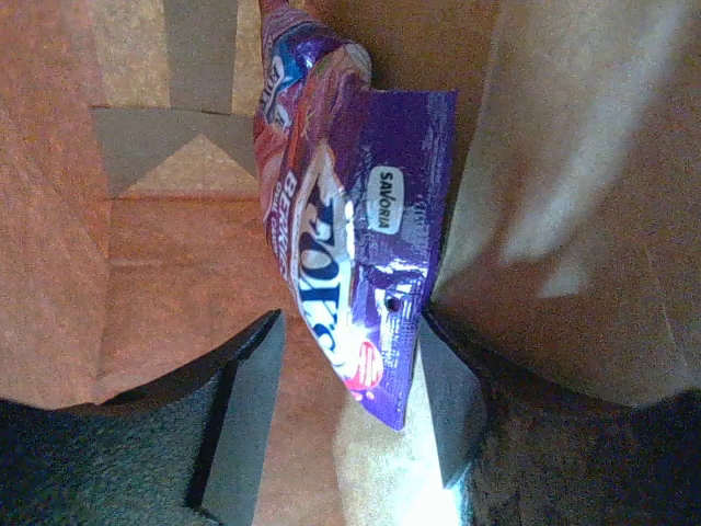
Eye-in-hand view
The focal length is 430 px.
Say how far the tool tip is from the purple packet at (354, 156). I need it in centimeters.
roughly 6.0 cm
